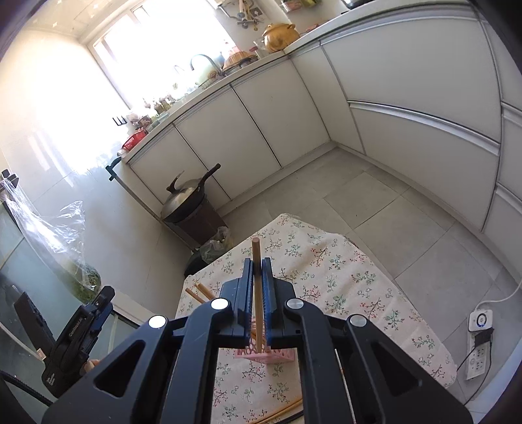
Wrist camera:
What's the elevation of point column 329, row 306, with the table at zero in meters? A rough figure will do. 0.00
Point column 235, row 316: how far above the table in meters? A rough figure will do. 0.34
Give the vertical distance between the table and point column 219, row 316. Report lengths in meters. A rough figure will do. 0.35
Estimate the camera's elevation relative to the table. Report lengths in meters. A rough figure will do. 0.41
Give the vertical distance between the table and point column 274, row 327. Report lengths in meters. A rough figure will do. 0.33
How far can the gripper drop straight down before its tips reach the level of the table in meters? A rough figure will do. 0.31
